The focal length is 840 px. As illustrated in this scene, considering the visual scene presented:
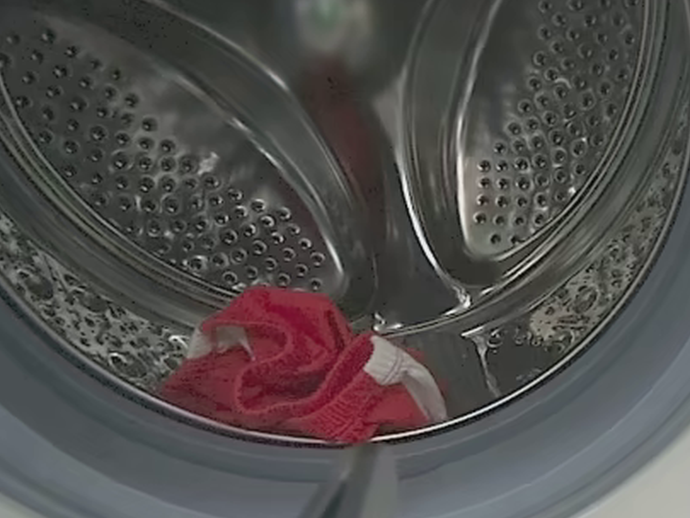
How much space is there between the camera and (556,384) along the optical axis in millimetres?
320

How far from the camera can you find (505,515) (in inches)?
11.78

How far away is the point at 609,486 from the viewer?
0.970 ft

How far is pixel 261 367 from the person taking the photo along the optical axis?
1.174 feet

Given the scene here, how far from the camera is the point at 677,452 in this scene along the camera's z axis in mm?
293

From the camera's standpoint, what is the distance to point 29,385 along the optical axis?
0.303 m
